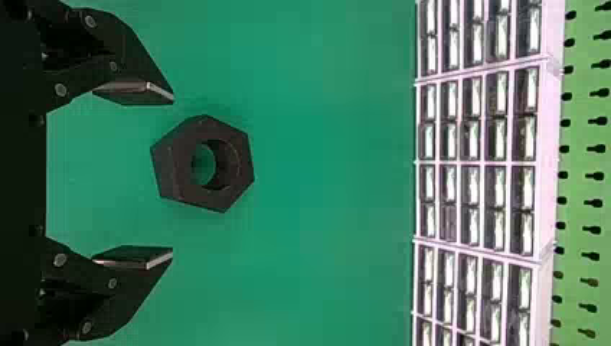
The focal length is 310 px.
depth at the nut: 0.27 metres
the nut aperture needed: 0.09 metres
